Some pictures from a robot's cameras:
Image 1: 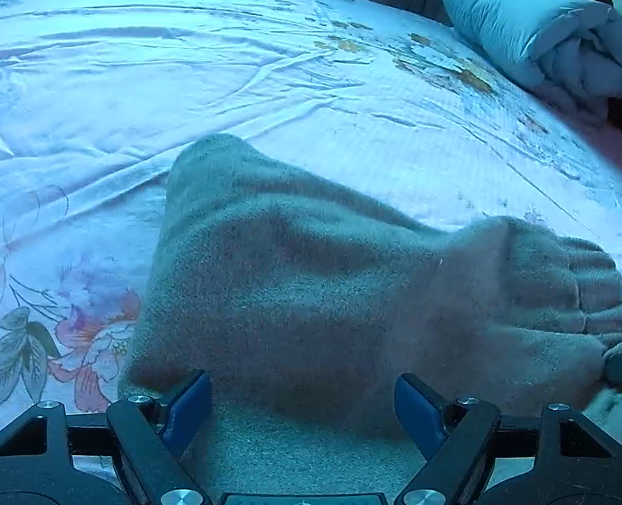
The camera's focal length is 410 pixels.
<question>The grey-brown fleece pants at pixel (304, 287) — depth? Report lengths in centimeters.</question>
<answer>16.8 centimeters, roughly.</answer>
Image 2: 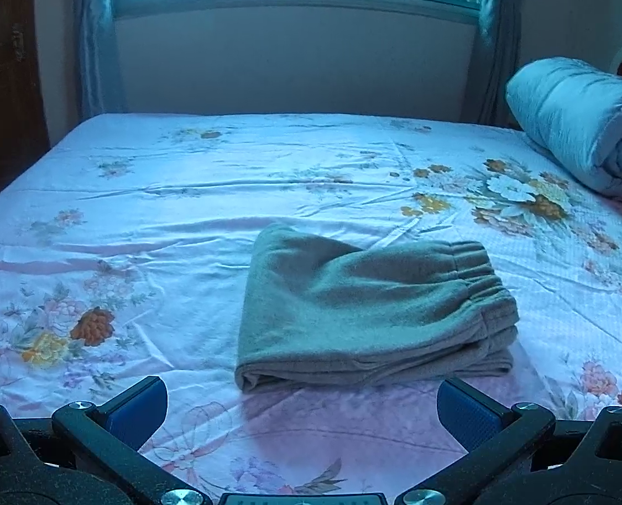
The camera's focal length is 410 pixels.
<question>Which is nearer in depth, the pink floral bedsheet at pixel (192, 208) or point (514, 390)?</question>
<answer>That would be point (514, 390).</answer>
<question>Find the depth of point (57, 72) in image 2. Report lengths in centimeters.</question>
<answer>Estimated at 149.8 centimeters.</answer>
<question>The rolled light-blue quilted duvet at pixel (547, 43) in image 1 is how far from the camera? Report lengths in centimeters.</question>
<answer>Somewhere near 75.7 centimeters.</answer>
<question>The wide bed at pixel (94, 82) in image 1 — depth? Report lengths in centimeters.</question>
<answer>About 35.3 centimeters.</answer>
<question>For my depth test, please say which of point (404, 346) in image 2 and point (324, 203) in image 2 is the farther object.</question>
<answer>Point (324, 203) in image 2 is the more distant one.</answer>
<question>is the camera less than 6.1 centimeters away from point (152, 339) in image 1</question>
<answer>Nope</answer>
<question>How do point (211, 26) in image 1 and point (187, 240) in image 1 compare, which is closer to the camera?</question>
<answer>The nearer one is point (187, 240) in image 1.</answer>
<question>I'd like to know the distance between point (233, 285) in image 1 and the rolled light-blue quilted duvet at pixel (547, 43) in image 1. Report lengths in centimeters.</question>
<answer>97.5 centimeters or so.</answer>
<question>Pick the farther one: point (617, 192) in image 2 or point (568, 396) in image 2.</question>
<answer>My answer is point (617, 192) in image 2.</answer>
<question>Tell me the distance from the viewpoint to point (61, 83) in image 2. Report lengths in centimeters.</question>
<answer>Roughly 152.7 centimeters.</answer>
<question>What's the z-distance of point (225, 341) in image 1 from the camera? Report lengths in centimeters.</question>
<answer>Looks like 15.3 centimeters.</answer>
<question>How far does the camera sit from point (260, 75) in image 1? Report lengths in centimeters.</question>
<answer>Around 44.0 centimeters.</answer>
